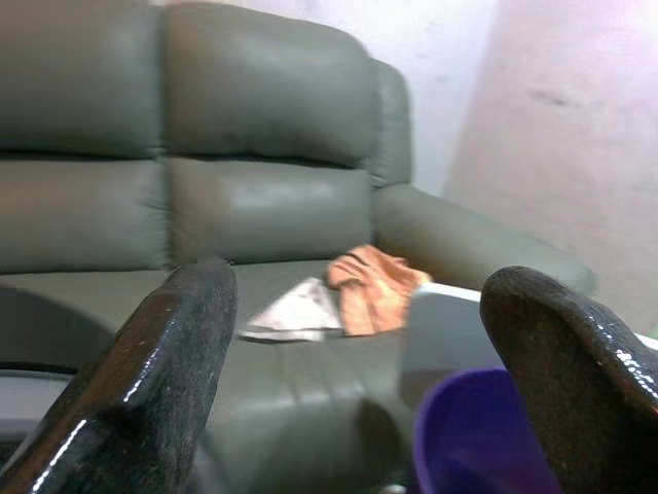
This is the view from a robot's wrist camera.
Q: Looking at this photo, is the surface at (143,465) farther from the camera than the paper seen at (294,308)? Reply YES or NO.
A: NO
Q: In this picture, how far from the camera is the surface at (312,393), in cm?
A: Somewhere near 62.3 cm.
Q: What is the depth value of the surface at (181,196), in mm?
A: Estimated at 906 mm.
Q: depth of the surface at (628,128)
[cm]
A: The camera is 104.3 cm from the surface at (628,128).
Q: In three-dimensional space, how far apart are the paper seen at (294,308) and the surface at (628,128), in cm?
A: It comes to 94.6 cm.
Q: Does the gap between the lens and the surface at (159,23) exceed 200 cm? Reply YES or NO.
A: NO
